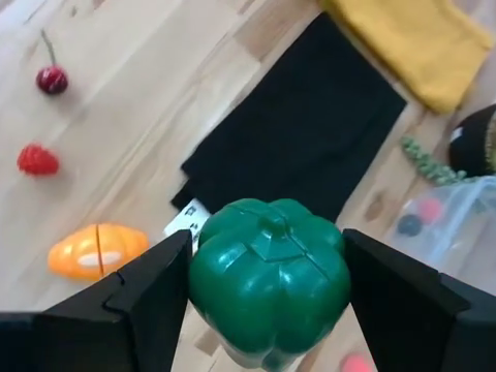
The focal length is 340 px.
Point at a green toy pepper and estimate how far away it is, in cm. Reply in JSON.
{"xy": [270, 278], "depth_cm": 8.2}
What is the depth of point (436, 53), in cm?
39.8
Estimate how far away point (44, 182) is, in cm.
27.3
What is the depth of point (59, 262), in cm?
25.4
